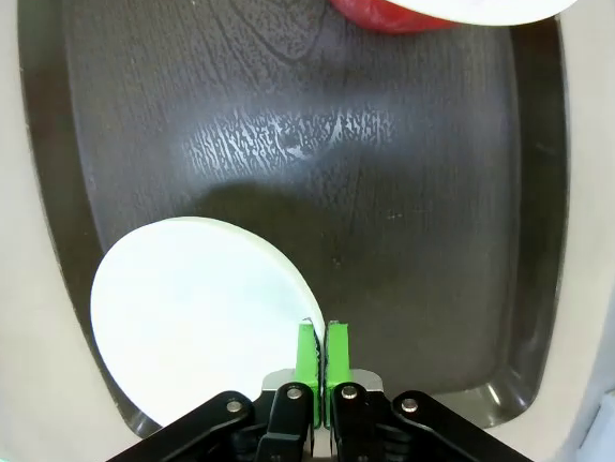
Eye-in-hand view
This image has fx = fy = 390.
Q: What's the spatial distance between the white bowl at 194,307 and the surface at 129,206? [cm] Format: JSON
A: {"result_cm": 8.9}
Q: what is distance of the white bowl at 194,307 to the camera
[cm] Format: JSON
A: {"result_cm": 15.4}
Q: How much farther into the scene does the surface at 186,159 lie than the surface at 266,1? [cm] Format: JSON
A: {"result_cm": 2.7}
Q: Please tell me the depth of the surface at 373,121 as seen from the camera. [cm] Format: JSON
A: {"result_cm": 18.7}
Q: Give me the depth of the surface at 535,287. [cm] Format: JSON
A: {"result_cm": 20.0}
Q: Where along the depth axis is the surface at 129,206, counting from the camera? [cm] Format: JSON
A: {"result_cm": 20.7}
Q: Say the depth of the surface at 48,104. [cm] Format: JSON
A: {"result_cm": 17.8}
